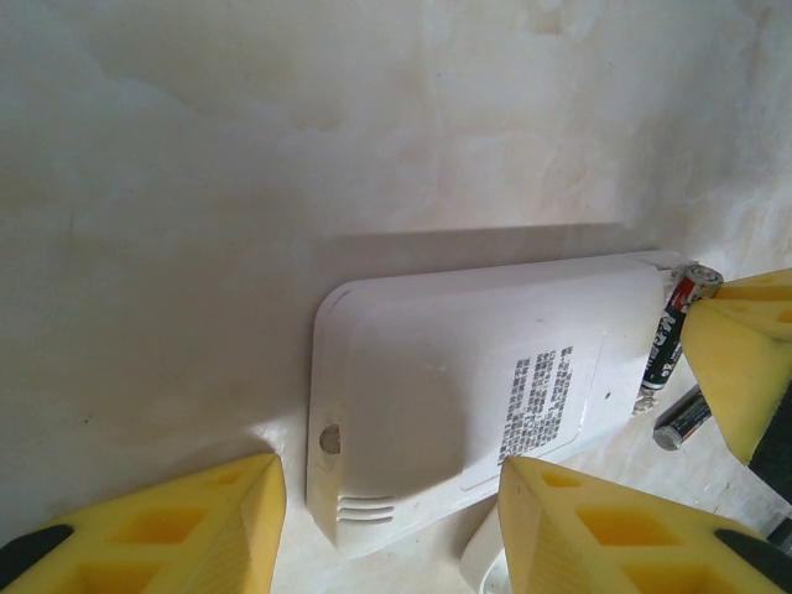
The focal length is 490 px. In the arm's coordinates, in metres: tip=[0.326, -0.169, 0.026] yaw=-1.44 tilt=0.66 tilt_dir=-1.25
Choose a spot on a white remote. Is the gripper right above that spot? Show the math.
White remote: at (470, 396)
Spot straight below the gripper: (392, 478)
Gap right in the picture ≈ 0.013 m
Gap up in the picture ≈ 0.016 m
Picture right, in the arm's axes = (cos(yaw), sin(yaw)) = (cos(-1.44), sin(-1.44)) = (0.130, -0.991)
Picture up, in the arm's axes = (-sin(yaw), cos(yaw)) = (0.991, 0.130)
Move = gap right * picture right + gap up * picture up = 0.013 * (0.130, -0.991) + 0.016 * (0.991, 0.130) = (0.018, -0.011) m
New position = tip + move = (0.326, -0.169) + (0.018, -0.011) = (0.344, -0.180) m
Distance to move = sqrt(0.018^2 + (-0.011)^2) = 0.021 m
Lined up (within 0.02 m)? 0.021 >= 0.02, so no
